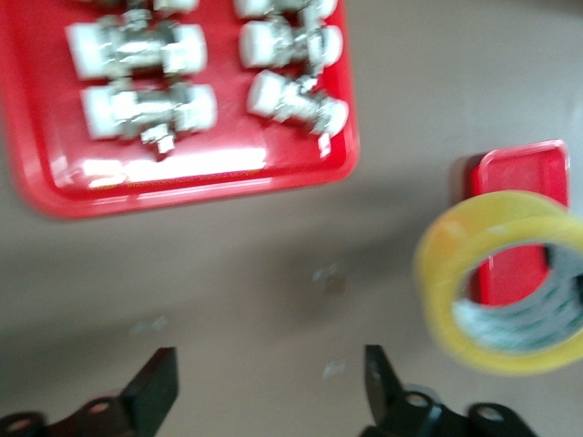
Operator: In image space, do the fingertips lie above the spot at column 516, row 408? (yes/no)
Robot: Yes.
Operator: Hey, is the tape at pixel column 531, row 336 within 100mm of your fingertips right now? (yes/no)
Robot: No.
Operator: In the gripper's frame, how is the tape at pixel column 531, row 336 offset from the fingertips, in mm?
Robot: In the end effector's own frame, reaching the tape at pixel column 531, row 336 takes a move of 214mm to the right, 48mm down and 133mm forward.
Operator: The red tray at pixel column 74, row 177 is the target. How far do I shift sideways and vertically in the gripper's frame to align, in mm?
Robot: Move the gripper 187mm to the left and 89mm up.
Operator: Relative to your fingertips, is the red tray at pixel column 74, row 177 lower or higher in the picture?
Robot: In the picture, the red tray at pixel column 74, row 177 appears higher than the fingertips.
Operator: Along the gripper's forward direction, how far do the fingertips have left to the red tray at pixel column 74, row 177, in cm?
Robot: The red tray at pixel column 74, row 177 is 15.7cm ahead.
